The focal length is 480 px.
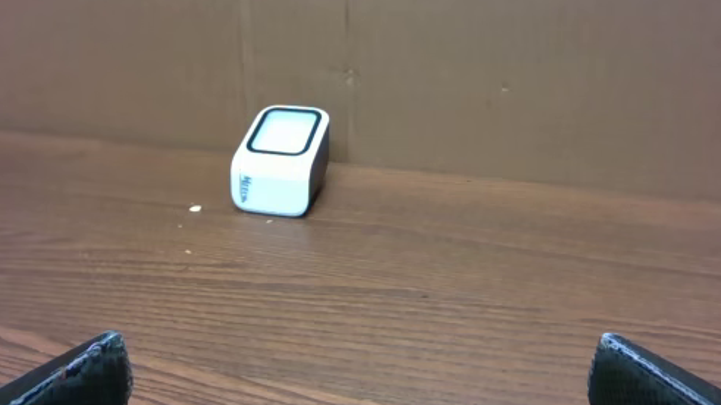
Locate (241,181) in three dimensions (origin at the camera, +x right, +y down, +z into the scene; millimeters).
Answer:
(-129, -23, 515)

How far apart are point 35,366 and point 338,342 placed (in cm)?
21.2

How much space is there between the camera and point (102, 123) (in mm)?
730

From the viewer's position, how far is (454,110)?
0.60 m

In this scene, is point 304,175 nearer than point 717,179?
Yes

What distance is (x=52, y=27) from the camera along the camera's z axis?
0.68 metres

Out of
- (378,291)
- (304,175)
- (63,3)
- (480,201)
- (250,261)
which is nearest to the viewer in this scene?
(378,291)

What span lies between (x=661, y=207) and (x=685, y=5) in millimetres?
226

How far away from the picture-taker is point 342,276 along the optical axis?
0.43 metres

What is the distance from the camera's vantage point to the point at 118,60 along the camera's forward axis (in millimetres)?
677

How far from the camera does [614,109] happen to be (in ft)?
1.84

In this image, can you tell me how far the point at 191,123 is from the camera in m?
0.69

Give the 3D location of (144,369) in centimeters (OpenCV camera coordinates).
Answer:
(-14.9, 11.5, 33.1)

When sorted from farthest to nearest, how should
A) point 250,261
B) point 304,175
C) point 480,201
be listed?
1. point 480,201
2. point 304,175
3. point 250,261

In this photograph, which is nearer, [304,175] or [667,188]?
[304,175]

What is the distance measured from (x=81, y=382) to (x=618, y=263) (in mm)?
477

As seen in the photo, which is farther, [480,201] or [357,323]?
[480,201]

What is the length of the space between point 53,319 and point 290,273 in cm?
19.0

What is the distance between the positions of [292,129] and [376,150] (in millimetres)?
147

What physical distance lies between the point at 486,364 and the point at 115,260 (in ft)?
1.12

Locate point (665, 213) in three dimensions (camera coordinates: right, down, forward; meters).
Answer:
(0.350, 0.012, 0.545)

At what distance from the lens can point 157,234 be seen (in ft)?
1.60

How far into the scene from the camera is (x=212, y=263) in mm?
445
